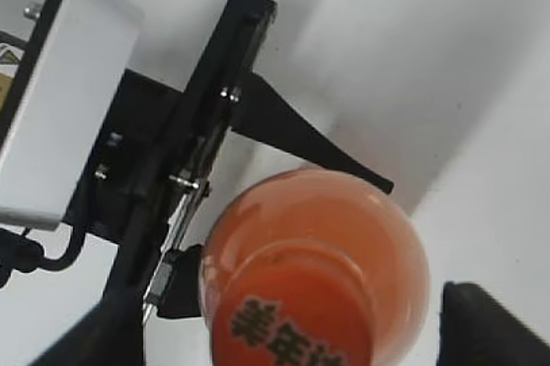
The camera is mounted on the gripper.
(1) Should the gripper go up or down in the onboard camera view so it's aimed squarely at the bottle?
Solution: Camera frame says up.
(2) With depth held fixed, what translation aligns the gripper with the orange cap?
Solution: 0.0 cm left and 1.0 cm up should do it.
(3) Compute the depth of the bottle in camera coordinates.
Solution: Depth: 11.0 cm.
